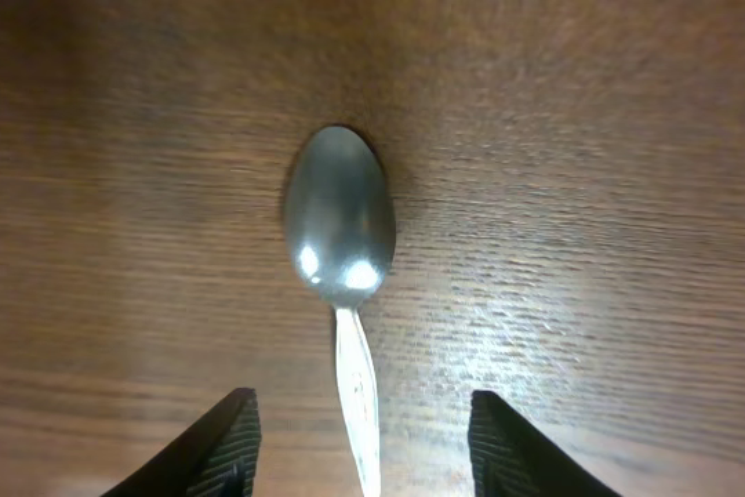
Prompt: Is the separation between the spoon and the tool tip below 100 mm? Yes or no?
Response: Yes

